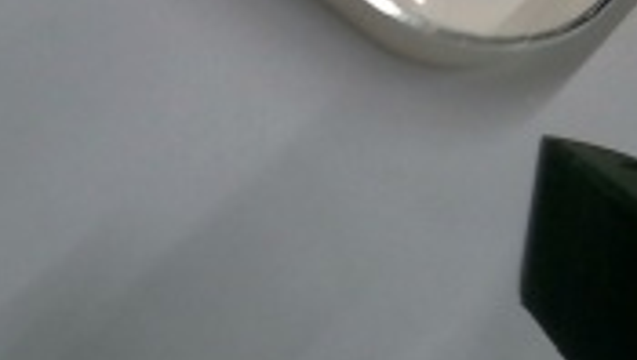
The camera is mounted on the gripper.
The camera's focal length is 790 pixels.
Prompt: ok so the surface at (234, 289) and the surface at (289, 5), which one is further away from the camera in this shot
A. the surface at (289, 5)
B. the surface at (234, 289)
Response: A

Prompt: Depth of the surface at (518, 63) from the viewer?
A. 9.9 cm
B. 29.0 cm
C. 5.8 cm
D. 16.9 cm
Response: D

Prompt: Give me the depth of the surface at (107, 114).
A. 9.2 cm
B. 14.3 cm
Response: B

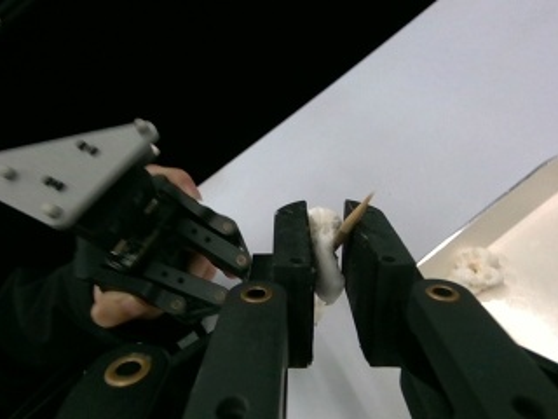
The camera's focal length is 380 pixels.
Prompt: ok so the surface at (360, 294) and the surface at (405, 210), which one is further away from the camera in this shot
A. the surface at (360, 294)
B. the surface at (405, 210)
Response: B

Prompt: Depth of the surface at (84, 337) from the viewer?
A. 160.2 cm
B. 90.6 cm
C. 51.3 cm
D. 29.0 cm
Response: D

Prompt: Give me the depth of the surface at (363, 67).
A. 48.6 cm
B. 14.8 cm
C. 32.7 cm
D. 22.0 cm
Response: A

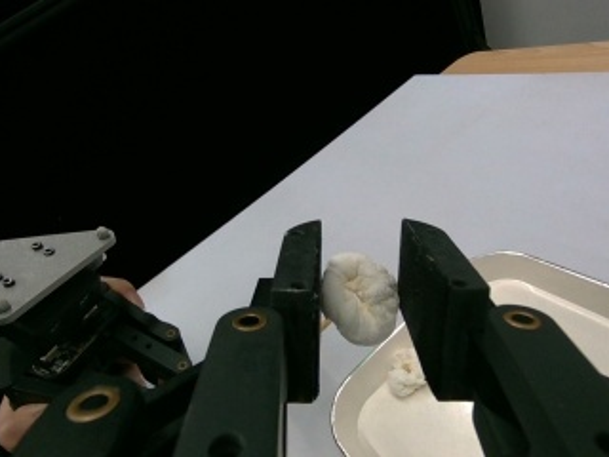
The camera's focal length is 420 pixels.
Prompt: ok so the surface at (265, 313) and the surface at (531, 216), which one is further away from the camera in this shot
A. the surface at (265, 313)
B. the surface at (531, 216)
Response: B

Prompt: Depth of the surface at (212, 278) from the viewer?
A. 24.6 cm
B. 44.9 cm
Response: B

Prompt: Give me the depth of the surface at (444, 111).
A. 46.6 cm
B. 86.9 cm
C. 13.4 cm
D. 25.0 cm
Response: A

